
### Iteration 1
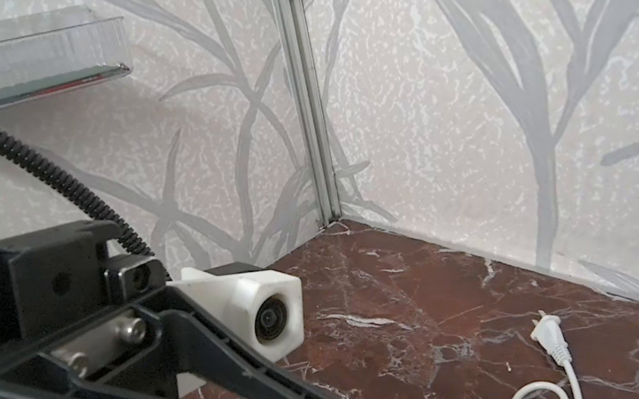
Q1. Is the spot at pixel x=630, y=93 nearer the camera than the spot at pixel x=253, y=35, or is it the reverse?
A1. The spot at pixel x=630, y=93

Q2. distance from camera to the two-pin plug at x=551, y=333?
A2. 46.3 cm

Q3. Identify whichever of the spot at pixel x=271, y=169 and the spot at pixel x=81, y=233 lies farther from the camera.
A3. The spot at pixel x=271, y=169

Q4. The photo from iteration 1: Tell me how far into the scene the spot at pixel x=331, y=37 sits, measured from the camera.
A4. 76.6 cm

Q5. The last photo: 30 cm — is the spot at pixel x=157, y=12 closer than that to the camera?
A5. No


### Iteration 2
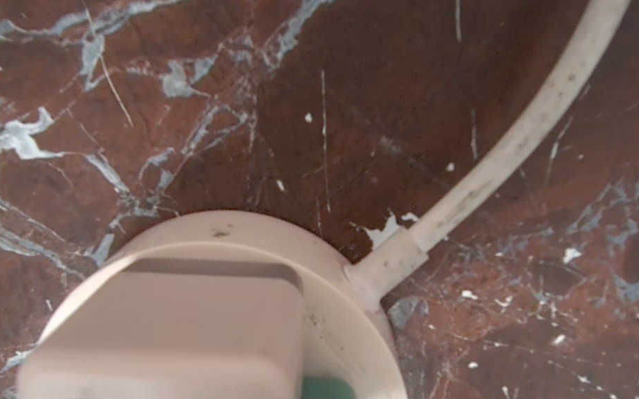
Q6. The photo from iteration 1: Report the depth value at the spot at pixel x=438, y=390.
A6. 45.3 cm

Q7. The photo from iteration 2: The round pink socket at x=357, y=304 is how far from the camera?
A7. 11.1 cm

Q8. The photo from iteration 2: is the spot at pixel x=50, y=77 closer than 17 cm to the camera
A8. Yes

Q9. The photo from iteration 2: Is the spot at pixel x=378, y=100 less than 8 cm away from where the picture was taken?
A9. No

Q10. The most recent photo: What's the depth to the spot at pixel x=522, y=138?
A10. 11.4 cm

